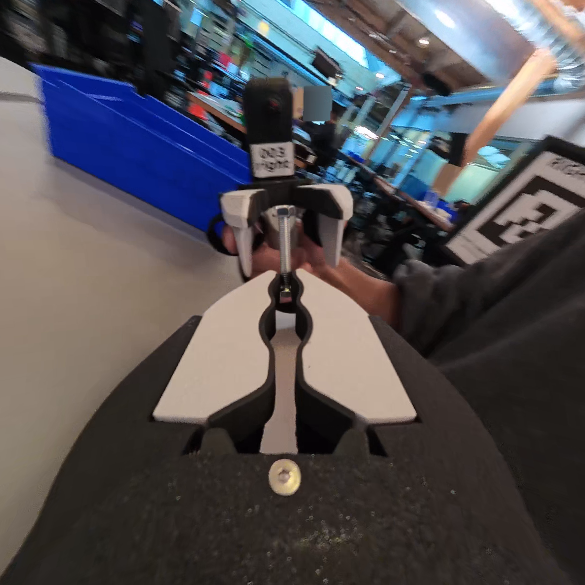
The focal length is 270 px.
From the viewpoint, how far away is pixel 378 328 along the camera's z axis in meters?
0.089

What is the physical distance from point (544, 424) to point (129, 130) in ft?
1.749

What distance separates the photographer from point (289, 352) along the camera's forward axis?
12.51 inches

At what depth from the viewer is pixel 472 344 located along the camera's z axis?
31.0cm

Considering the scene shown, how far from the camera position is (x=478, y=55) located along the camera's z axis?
3.348m

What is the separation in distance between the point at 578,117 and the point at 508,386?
541.7 centimetres

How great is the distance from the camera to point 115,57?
276.3 cm

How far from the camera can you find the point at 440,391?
0.228ft

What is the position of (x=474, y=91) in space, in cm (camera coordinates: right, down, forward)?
(300.3, -330.2, 442.2)

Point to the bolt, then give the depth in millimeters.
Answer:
[284, 241], 131 millimeters

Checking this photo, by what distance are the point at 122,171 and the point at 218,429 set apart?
44.2 centimetres

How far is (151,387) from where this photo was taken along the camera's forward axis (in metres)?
0.069

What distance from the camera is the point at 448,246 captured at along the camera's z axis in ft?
2.291

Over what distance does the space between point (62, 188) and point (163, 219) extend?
11.9 cm

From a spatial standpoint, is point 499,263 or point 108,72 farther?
point 108,72

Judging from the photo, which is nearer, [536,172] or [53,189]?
[53,189]

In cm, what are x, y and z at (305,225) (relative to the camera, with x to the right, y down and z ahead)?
(1.1, -5.7, 23.0)

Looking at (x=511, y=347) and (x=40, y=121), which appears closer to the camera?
(x=511, y=347)
